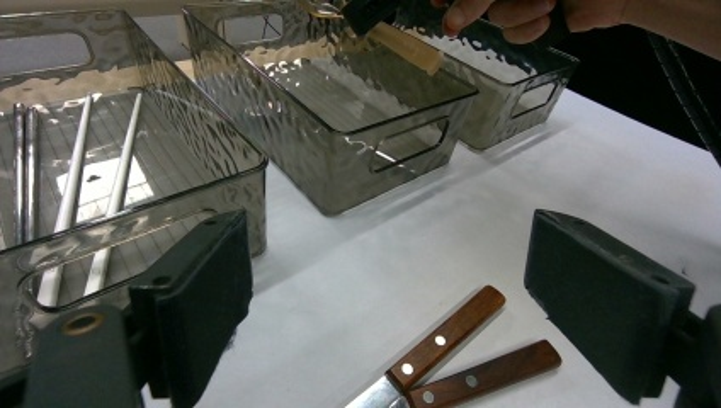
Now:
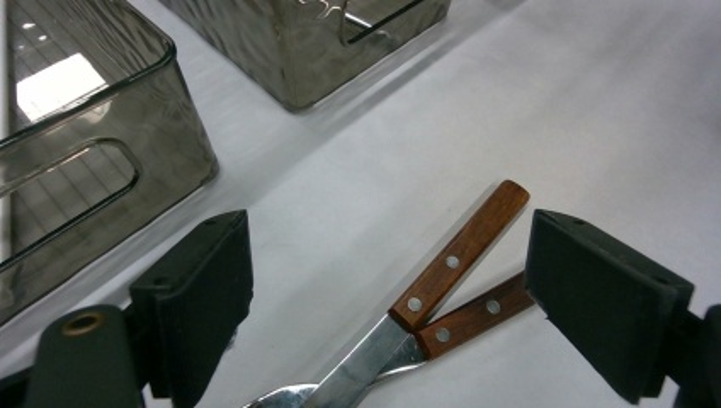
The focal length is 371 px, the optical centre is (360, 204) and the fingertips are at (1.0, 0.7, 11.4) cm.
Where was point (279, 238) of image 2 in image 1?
[304, 306]
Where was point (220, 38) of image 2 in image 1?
[281, 157]
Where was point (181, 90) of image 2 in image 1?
[261, 187]
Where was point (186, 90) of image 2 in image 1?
[264, 188]
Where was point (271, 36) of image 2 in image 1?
[322, 160]
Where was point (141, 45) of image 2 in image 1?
[240, 156]
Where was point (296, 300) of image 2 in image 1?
[311, 355]
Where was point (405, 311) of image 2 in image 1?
[399, 374]
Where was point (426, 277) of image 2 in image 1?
[418, 349]
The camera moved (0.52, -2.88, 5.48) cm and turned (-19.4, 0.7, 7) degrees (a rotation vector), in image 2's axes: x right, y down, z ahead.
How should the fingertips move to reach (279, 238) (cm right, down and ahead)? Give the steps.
In image 1: (304, 306)
Lens distortion: small
With the camera's turn undone = (304, 306) rotated by (19.4, -0.7, -7) degrees = (306, 184)
Disparity in y = 184 − 238 = -54 px
Pixels from centre = 184 − 204 = -20 px
Depth = (focal length × move down − pixels from centre × move ahead) ÷ disparity = (371 × (-2.88) − (-20) × 5.48) ÷ (-54) = (-1068.48 − (-109.6)) ÷ (-54) = -958.88 ÷ (-54) = 17.8 cm
Right of the camera = (x − centre x) × depth ÷ focal length = (279 − 360) × 17.8 ÷ 371 = -3.9 cm
Down from the camera = (y − centre y) × depth ÷ focal length = (238 − 204) × 17.8 ÷ 371 = 1.6 cm
Offset = (right, down, depth) − fingertips = (-3.9, 1.6, 17.8) − (1.0, 0.7, 11.4) = (-4.9, 0.9, 6.4) cm
Between the fingers? no
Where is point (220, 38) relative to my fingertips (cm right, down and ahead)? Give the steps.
In image 1: (281, 157)
Lens distortion: small
With the camera's turn undone = (281, 157) rotated by (19.4, -0.7, -7) degrees = (254, 30)
Disparity in x = 254 − 220 = 34 px
Pixels from centre = 254 − 360 = -106 px
Depth = (focal length × move right − pixels from centre × move ahead) ÷ disparity = (371 × 0.52 − (-106) × 5.48) ÷ 34 = (192.92 − (-580.88)) ÷ 34 = 773.8 ÷ 34 = 22.8 cm
Right of the camera = (x − centre x) × depth ÷ focal length = (220 − 360) × 22.8 ÷ 371 = -8.6 cm
Down from the camera = (y − centre y) × depth ÷ focal length = (38 − 204) × 22.8 ÷ 371 = -10.2 cm
Offset = (right, down, depth) − fingertips = (-8.6, -10.2, 22.8) − (1.0, 0.7, 11.4) = (-9.6, -10.9, 11.4) cm
Between the fingers? no
